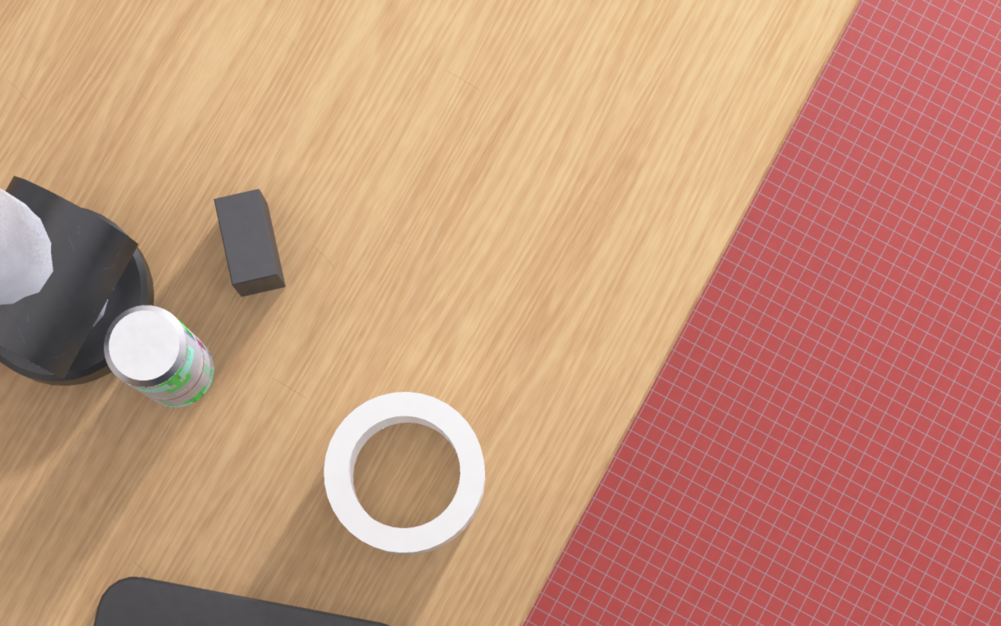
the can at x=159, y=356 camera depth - 4.3 ft
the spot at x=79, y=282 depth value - 4.4 ft
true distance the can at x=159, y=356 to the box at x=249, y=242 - 0.4 ft
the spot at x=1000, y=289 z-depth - 7.0 ft
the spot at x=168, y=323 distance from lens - 4.3 ft
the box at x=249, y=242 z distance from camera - 4.6 ft
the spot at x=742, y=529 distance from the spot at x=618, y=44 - 2.5 ft
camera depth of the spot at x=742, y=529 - 6.9 ft
